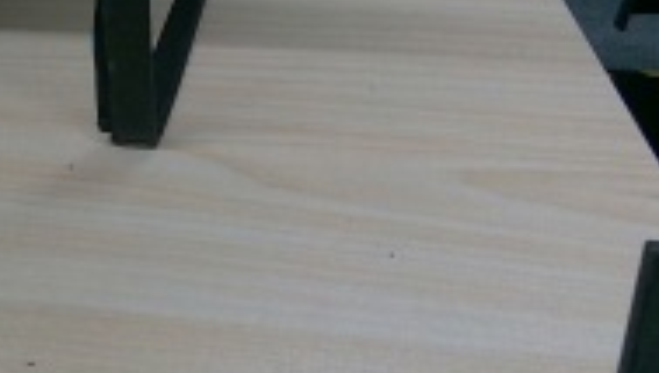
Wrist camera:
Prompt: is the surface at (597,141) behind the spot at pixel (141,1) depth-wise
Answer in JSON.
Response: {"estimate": true}

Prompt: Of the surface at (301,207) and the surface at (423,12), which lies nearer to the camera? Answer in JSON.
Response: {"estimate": "surface at (301,207)"}

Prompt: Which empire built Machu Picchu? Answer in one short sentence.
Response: Machu Picchu was built by the Inca Empire.

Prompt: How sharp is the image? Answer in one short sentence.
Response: The image is somewhat blurry and low in detail.

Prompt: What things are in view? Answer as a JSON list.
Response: ["pale wood-grain surface", "dark angled frame-like object", "dark object at the right edge", "small dark specks"]

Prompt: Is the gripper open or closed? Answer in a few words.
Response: Can't tell for sure from this view.

